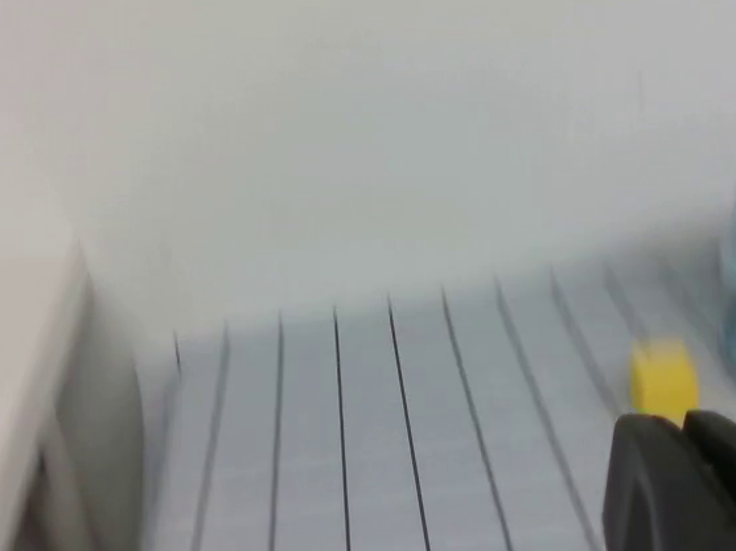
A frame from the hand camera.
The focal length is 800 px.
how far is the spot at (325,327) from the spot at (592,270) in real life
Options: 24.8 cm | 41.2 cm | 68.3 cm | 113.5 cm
24.8 cm

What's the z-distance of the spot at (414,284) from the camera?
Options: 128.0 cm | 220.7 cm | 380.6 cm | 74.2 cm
74.2 cm

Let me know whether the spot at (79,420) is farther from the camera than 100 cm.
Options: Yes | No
No

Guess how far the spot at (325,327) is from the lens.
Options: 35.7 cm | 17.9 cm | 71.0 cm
71.0 cm

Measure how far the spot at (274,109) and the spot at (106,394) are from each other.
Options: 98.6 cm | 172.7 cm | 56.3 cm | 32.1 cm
32.1 cm

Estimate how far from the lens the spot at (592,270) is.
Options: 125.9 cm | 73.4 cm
73.4 cm

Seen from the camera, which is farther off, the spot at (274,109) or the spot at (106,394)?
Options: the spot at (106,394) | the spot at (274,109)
the spot at (106,394)

